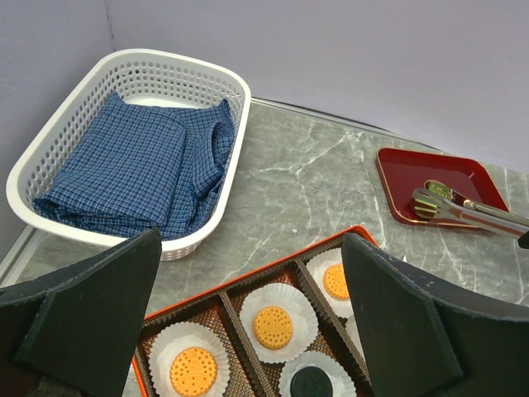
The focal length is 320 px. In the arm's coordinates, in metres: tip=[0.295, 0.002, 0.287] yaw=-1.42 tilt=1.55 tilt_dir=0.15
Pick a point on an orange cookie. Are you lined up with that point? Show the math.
Orange cookie: at (193, 368)
Where the gripper would land, going straight down: (207, 361)
Gap right in the picture ≈ -0.014 m
Gap up in the picture ≈ -0.007 m
Picture right, in the arm's axes = (cos(yaw), sin(yaw)) = (cos(-1.42), sin(-1.42)) = (0.150, -0.989)
Picture up, in the arm's axes = (-sin(yaw), cos(yaw)) = (0.989, 0.150)
Move = gap right · picture right + gap up · picture up = -0.014 · (0.150, -0.989) + (-0.007) · (0.989, 0.150) = (-0.009, 0.013) m
New position = tip + move = (0.295, 0.002) + (-0.009, 0.013) = (0.286, 0.015) m
Length of the move = √((-0.009)² + 0.013²) = 0.016 m
Lined up (within 0.02 m)? 0.016 < 0.02, so yes
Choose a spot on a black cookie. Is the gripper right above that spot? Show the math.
Black cookie: at (311, 382)
Where the gripper would land, going straight down: (207, 361)
Gap right in the picture ≈ 0.115 m
Gap up in the picture ≈ -0.015 m
Picture right, in the arm's axes = (cos(yaw), sin(yaw)) = (cos(-1.42), sin(-1.42)) = (0.150, -0.989)
Picture up, in the arm's axes = (-sin(yaw), cos(yaw)) = (0.989, 0.150)
Move = gap right · picture right + gap up · picture up = 0.115 · (0.150, -0.989) + (-0.015) · (0.989, 0.150) = (0.002, -0.116) m
New position = tip + move = (0.295, 0.002) + (0.002, -0.116) = (0.297, -0.114) m
Length of the move = √(0.002² + (-0.116)²) = 0.116 m
Lined up (within 0.02 m)? 0.116 ≥ 0.02, so no
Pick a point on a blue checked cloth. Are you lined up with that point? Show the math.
Blue checked cloth: at (145, 169)
Where the gripper would land, going straight down: (207, 361)
Gap right in the picture ≈ -0.114 m
Gap up in the picture ≈ 0.226 m
Picture right, in the arm's axes = (cos(yaw), sin(yaw)) = (cos(-1.42), sin(-1.42)) = (0.150, -0.989)
Picture up, in the arm's axes = (-sin(yaw), cos(yaw)) = (0.989, 0.150)
Move = gap right · picture right + gap up · picture up = -0.114 · (0.150, -0.989) + 0.226 · (0.989, 0.150) = (0.206, 0.147) m
New position = tip + move = (0.295, 0.002) + (0.206, 0.147) = (0.501, 0.149) m
Length of the move = √(0.206² + 0.147²) = 0.253 m
Lined up (within 0.02 m)? 0.253 ≥ 0.02, so no
